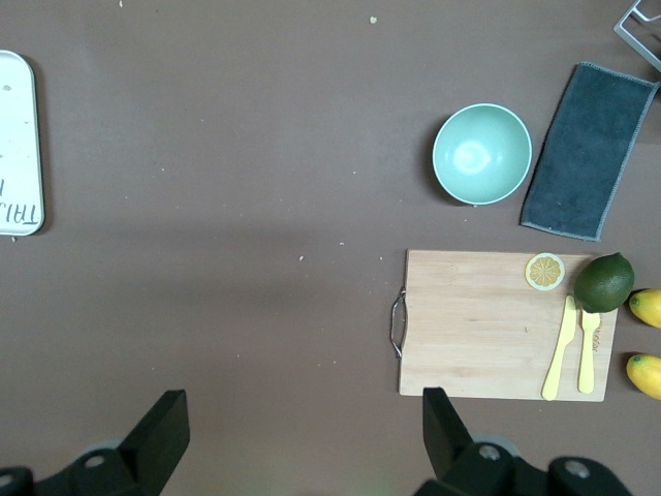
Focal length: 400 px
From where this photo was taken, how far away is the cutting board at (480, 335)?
62 centimetres.
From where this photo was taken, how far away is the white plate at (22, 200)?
61 centimetres.
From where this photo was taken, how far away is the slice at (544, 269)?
60 centimetres.
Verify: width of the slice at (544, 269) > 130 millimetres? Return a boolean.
False
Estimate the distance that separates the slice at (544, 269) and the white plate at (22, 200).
80 centimetres.
